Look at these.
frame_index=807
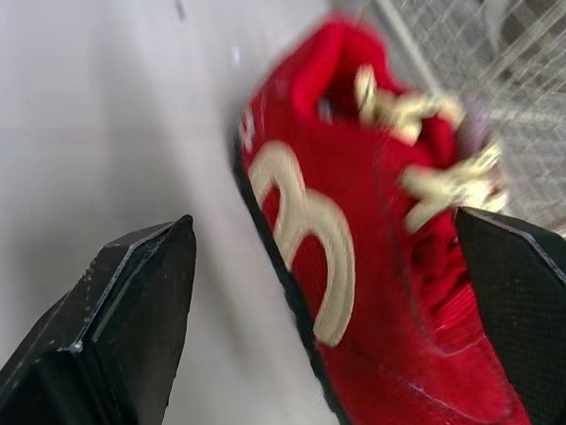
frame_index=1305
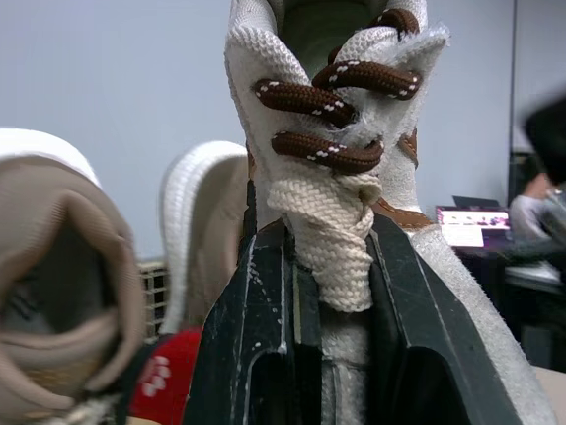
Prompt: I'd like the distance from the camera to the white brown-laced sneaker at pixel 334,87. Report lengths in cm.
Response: 7.0

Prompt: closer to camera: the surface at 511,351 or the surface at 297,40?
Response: surface at 511,351

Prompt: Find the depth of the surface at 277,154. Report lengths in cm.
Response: 7.2

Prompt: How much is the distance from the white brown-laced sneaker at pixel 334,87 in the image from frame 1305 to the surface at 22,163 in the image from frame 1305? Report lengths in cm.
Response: 16.2

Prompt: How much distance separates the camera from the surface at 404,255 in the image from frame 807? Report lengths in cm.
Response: 11.2

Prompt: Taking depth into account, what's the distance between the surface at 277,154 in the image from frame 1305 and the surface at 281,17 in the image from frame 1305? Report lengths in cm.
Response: 5.3

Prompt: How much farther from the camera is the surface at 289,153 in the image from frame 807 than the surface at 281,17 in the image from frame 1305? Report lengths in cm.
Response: 4.3

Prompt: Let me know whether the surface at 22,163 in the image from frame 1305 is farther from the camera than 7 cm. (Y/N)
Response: Y

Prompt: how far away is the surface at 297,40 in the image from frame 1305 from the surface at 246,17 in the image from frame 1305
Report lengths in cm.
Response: 3.1

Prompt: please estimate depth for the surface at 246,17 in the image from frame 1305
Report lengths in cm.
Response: 8.5

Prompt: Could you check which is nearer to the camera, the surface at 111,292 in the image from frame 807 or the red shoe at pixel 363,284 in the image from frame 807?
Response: surface at 111,292 in the image from frame 807

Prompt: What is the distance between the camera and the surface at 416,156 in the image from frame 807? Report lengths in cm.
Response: 12.1

